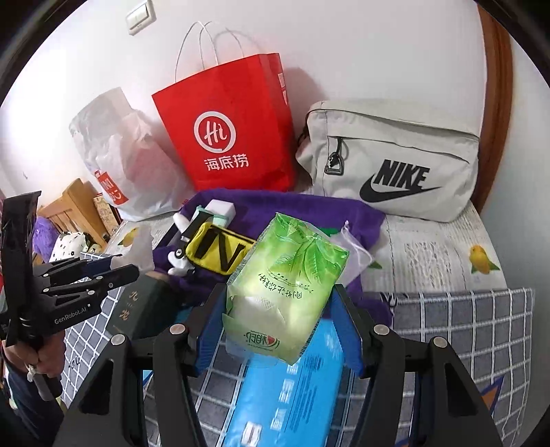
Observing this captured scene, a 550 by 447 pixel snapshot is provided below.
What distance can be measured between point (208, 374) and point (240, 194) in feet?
1.034

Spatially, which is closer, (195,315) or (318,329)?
(195,315)

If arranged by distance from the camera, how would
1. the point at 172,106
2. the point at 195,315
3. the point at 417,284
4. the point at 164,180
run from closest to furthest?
1. the point at 195,315
2. the point at 417,284
3. the point at 172,106
4. the point at 164,180

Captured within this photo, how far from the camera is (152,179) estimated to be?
0.391 meters

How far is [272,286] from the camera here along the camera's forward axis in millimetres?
113

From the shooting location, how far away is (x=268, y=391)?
0.150 metres

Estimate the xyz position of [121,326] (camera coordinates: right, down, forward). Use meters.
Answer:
(-0.215, 0.126, 0.209)

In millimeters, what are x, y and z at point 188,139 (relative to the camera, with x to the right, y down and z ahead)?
(-177, -184, 358)

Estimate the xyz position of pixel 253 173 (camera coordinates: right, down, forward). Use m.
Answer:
(-0.048, -0.115, 0.389)

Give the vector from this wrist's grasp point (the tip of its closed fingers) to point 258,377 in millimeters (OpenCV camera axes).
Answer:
(-20, 95, 32)

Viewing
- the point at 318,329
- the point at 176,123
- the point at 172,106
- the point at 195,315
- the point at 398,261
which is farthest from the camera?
the point at 176,123

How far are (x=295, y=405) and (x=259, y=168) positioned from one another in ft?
1.193

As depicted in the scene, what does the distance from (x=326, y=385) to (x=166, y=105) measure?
476 millimetres

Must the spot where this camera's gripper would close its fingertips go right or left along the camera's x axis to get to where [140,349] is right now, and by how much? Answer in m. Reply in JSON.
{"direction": "left", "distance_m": 0.057}

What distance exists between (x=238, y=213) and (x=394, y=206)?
11.19 inches

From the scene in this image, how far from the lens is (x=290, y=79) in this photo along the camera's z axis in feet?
1.151

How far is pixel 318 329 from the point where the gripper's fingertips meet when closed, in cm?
8.4

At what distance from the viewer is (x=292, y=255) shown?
0.120 m

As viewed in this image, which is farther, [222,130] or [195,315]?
[222,130]

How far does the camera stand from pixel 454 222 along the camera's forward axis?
0.300m

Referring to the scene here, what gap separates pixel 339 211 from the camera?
1.105ft

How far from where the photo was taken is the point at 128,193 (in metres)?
0.372

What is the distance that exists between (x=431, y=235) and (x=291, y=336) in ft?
1.048

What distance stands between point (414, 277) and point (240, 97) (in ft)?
1.243

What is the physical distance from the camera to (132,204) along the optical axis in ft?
1.308

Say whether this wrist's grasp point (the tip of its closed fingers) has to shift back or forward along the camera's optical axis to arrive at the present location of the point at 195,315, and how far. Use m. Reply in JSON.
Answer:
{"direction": "back", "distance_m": 0.044}

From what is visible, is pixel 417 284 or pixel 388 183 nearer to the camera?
pixel 417 284
